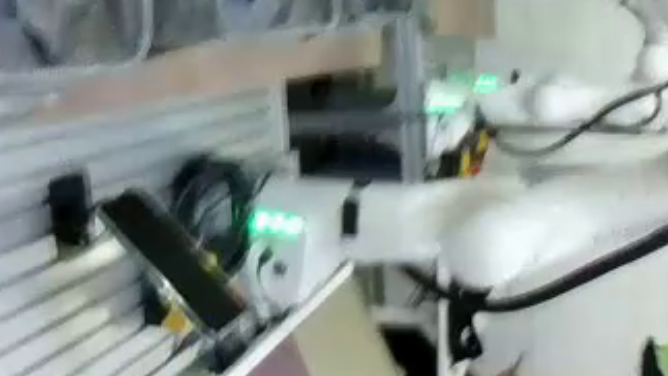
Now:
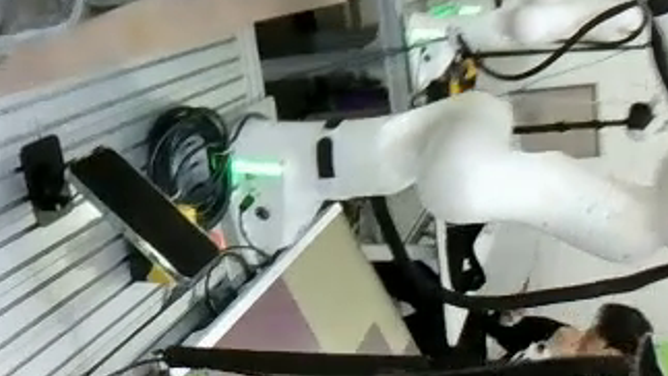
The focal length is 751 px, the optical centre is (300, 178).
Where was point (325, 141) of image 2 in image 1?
[351, 200]
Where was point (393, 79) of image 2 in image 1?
[408, 144]
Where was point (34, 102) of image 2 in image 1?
[68, 135]
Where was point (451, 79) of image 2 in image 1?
[463, 150]
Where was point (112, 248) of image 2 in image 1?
[129, 292]
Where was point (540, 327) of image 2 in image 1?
out of view
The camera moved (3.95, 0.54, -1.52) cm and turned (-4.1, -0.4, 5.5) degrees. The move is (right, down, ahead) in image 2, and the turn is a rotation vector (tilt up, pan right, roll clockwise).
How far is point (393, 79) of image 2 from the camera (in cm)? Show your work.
In image 1: (408, 144)
Lens distortion: small
Without the rotation = (408, 144) rotated by (4.1, 0.4, -5.5) degrees = (408, 79)
Parallax in x = 408 - 393 = 15 px
Pixels from centre = 408 - 300 = 108 px
Depth = (focal length * move right - pixels from centre * move ahead) / parallax = (751 * 3.95 - 108 * (-1.52)) / 15 = (2966.45 - (-164.16)) / 15 = 3130.61 / 15 = 208.7 cm
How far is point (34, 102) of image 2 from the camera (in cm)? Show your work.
In image 1: (68, 135)
Lens distortion: too large to triangulate
Depth by eye ~ 73.1 cm
